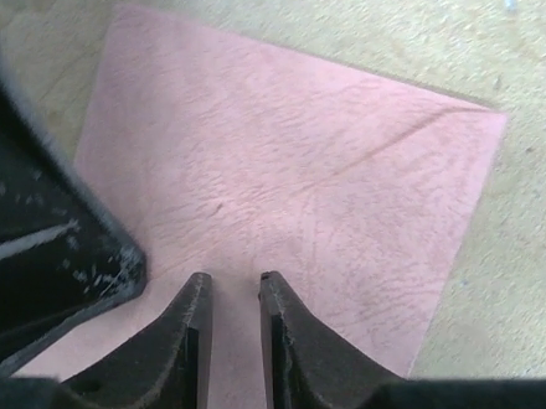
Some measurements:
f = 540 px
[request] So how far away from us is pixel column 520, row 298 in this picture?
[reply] Estimated at 15.6 centimetres.
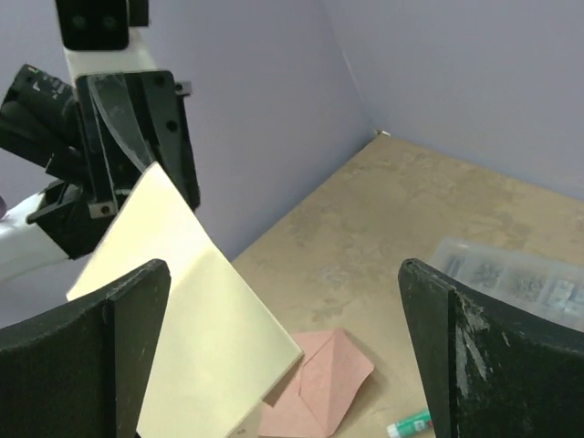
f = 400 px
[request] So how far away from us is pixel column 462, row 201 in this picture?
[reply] Estimated at 69.8 centimetres.
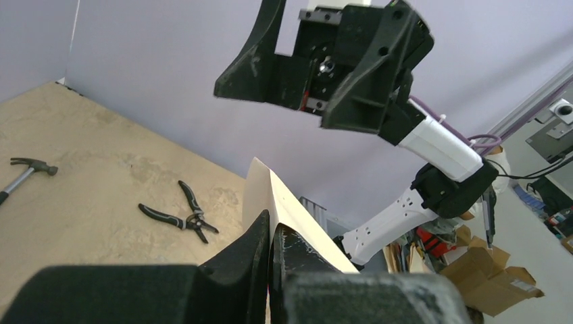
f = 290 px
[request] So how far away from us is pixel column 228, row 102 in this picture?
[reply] Estimated at 77.2 centimetres.
